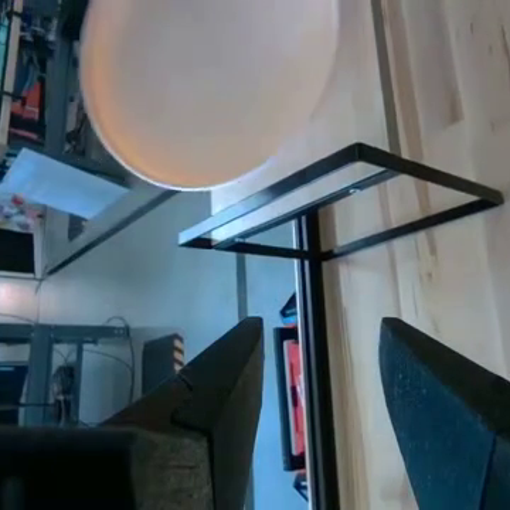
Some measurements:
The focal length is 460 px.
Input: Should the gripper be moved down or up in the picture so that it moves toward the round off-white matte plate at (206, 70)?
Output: up
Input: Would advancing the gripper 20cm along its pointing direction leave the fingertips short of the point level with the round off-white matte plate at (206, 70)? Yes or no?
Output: yes
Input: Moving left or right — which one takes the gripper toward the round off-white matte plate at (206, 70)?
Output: left
